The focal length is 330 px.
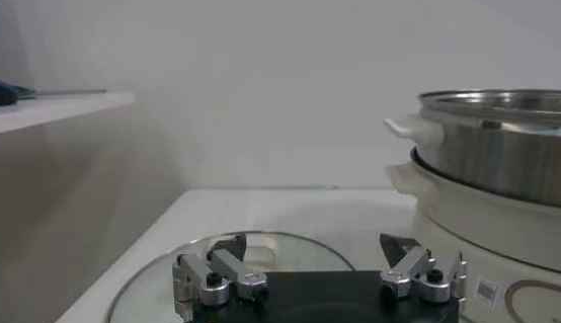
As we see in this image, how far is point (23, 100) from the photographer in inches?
18.87

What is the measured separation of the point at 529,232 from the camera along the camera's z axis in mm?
261

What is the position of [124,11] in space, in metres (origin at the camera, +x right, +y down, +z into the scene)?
(-0.297, -0.285, 0.645)

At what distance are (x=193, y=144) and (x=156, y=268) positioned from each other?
0.32 m

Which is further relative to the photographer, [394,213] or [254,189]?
[254,189]

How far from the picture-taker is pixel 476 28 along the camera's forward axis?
1.977 feet

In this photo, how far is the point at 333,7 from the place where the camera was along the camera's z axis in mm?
613

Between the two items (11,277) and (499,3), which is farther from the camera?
(11,277)

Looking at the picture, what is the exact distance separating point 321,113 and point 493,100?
0.31 meters

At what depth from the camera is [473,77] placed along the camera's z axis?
0.63 metres

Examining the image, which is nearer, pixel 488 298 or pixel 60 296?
pixel 488 298

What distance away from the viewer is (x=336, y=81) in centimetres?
65.1

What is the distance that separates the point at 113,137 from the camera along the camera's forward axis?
28.32 inches

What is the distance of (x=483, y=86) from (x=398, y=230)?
0.35 metres

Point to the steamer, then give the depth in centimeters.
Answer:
(516, 164), 25.6 centimeters

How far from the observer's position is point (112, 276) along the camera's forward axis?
0.43 m

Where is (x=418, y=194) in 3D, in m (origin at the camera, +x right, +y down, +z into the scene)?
(0.146, 0.035, 0.344)

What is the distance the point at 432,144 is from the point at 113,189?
679mm
